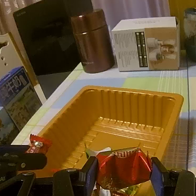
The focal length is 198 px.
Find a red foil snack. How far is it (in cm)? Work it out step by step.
Pixel: (124, 164)
Edges: (120, 149), (126, 187)
Span in pixels = √((126 - 120)² + (187 - 149)²) = 38 px
Actual span ≈ 2.7 cm
Distance = focal length · actual span / span in pixels = 198 · 2.7 / 38 = 14.1 cm
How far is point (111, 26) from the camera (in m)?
1.46
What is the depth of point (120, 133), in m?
0.38
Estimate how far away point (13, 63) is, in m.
1.29
